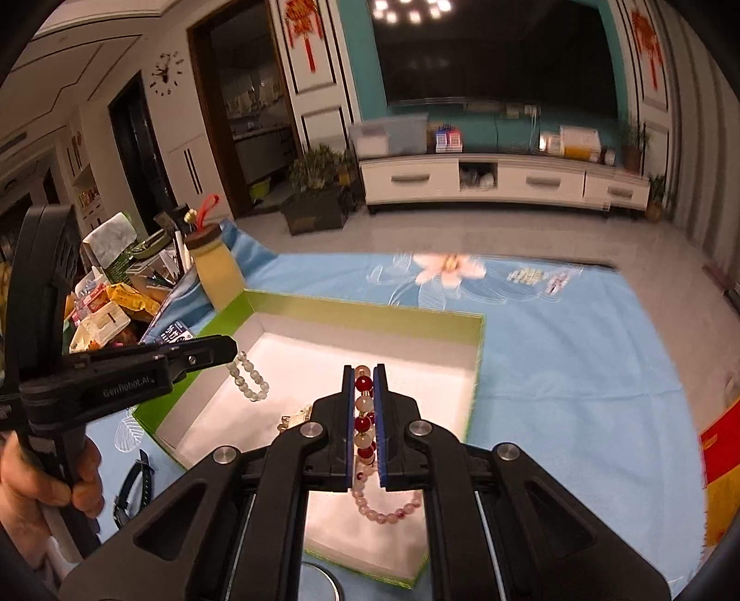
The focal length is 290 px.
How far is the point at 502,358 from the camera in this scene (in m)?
0.268

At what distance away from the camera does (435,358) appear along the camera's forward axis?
0.270 metres

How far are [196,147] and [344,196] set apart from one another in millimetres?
1669

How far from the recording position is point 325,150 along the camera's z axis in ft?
5.613

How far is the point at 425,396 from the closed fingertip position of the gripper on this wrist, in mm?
144

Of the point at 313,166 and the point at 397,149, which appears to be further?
the point at 313,166

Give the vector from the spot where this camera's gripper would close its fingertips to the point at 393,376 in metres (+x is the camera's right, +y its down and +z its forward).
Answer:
(0.027, 0.039, 0.148)

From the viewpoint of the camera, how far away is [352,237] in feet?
5.414

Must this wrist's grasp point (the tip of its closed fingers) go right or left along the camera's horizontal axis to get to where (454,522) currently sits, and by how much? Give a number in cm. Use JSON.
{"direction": "right", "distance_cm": 1.8}

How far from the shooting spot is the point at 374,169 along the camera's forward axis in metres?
1.612

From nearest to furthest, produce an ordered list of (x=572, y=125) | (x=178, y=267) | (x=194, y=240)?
1. (x=194, y=240)
2. (x=178, y=267)
3. (x=572, y=125)

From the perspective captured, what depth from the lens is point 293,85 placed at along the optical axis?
5.207ft

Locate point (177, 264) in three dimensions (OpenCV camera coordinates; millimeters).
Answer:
(-339, -66, 431)

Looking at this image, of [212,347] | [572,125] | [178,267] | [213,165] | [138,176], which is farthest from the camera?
[138,176]

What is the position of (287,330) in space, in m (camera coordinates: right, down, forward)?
(-0.095, 0.036, 0.338)

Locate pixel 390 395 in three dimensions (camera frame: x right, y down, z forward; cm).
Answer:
(0.9, 3.4, 9.9)

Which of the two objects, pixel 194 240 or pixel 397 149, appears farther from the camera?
pixel 397 149

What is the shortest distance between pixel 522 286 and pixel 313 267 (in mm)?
335

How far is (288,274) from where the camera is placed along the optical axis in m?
0.485

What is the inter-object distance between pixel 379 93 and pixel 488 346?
191.6cm

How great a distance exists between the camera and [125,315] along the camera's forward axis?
1.115ft

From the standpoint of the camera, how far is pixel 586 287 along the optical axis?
1.055ft

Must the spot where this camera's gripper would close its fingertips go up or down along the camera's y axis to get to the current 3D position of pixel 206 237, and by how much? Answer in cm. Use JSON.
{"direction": "up", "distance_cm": 12.8}

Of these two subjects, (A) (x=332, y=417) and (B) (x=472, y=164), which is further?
(B) (x=472, y=164)

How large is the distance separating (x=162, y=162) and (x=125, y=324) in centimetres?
302.1

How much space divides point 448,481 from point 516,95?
2.042 m

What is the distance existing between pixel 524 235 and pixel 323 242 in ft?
3.792
